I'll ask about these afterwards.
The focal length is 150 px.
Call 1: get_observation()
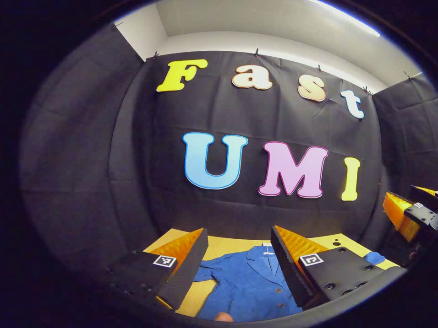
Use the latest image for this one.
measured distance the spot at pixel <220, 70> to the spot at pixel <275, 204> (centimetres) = 102
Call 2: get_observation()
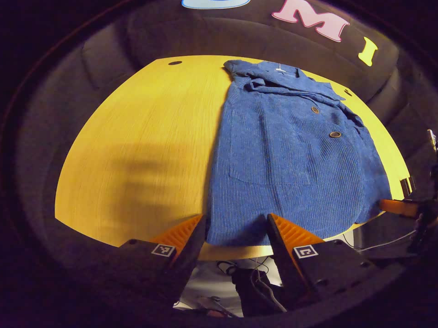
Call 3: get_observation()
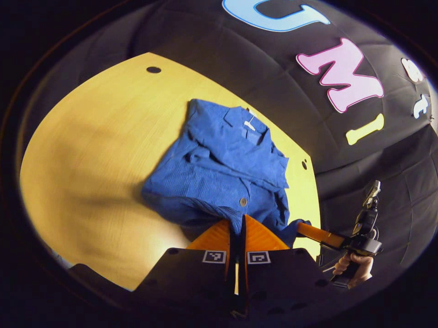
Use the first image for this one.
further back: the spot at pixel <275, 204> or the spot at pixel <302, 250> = spot at pixel <275, 204>
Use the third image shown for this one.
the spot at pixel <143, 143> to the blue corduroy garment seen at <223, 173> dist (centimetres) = 19
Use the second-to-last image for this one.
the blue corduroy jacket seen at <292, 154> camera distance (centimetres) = 18
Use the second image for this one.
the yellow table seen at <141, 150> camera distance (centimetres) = 19
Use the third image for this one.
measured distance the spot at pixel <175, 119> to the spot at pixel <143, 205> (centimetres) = 24
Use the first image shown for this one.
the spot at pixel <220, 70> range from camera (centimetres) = 80
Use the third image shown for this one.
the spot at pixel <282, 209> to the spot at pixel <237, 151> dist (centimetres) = 24
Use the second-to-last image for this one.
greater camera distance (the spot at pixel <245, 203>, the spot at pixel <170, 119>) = spot at pixel <170, 119>
